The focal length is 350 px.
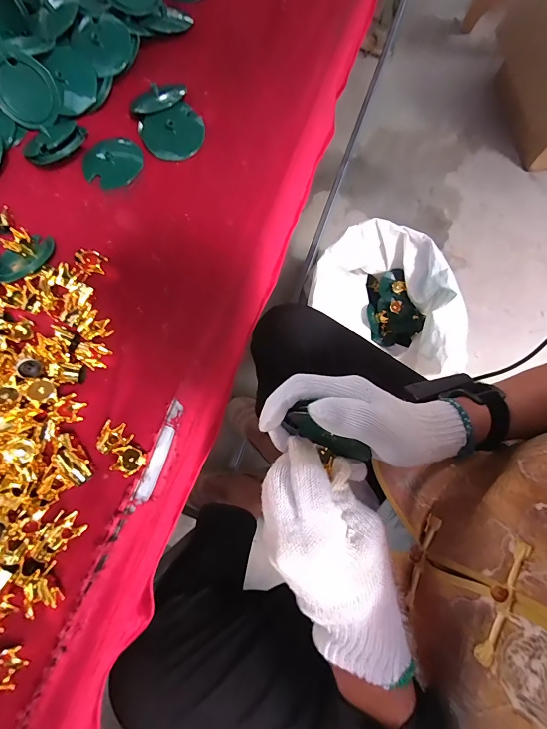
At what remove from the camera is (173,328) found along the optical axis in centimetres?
38.9

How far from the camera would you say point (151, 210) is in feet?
1.37

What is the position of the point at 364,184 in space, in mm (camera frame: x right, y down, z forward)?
(345, -684, 1295)

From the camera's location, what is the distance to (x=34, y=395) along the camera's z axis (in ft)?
1.13

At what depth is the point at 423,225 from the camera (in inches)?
49.02

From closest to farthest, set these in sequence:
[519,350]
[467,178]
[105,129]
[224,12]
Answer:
[105,129]
[224,12]
[519,350]
[467,178]

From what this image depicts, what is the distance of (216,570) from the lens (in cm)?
51.2

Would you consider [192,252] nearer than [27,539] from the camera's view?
No

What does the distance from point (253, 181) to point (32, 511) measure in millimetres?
428

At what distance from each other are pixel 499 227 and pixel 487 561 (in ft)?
4.33

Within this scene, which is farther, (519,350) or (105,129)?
(519,350)

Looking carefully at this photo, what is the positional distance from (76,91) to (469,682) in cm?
78.0

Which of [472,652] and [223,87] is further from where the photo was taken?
[223,87]

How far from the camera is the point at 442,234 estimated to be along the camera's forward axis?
48.24 inches

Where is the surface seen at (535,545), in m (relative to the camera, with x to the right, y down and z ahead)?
(0.179, 0.124, 0.241)

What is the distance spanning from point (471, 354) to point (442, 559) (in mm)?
937

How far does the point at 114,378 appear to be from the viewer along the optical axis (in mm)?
375

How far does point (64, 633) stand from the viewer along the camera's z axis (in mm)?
317

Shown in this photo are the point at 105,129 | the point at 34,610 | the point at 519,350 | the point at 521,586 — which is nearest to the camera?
the point at 521,586

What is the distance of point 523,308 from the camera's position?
1122 millimetres

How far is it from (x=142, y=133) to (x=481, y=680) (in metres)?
0.62

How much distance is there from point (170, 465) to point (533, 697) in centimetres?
30.1

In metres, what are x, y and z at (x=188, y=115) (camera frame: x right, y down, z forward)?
(-0.109, -0.320, 0.438)
